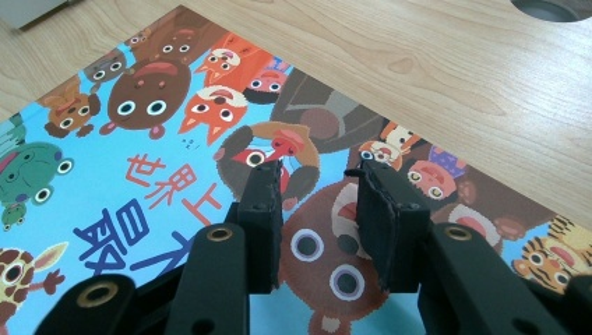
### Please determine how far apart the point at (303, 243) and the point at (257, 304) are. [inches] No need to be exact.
1 inch

